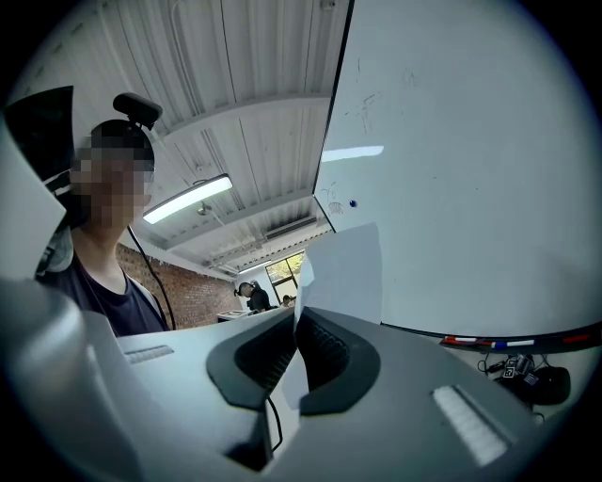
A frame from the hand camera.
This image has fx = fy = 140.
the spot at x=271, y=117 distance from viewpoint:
137.5 cm.
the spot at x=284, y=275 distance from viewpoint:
528.9 cm.
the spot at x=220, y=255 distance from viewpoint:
401.6 cm.
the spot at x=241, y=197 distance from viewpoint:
239.7 cm.
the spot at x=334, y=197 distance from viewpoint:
70.2 cm.
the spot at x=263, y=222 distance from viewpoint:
351.7 cm.
